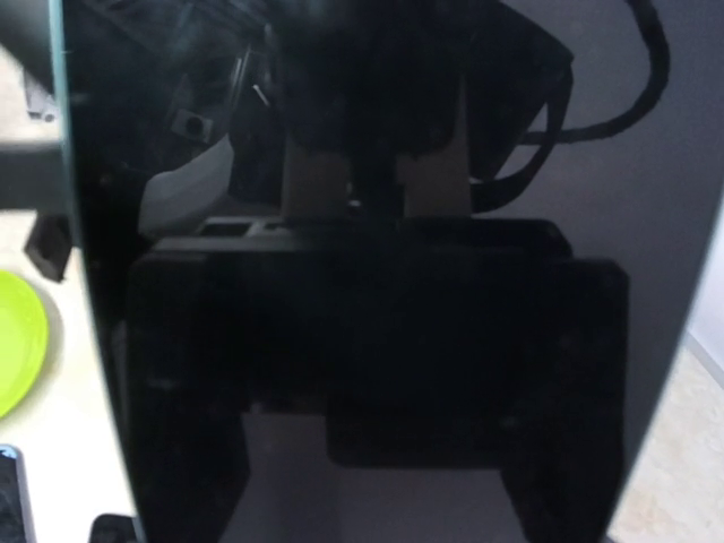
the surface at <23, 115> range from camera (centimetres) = 56.7
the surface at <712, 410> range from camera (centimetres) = 49.5
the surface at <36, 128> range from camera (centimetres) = 56.1
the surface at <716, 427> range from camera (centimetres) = 48.5
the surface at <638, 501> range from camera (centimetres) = 43.5
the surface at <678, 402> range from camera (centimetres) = 49.5
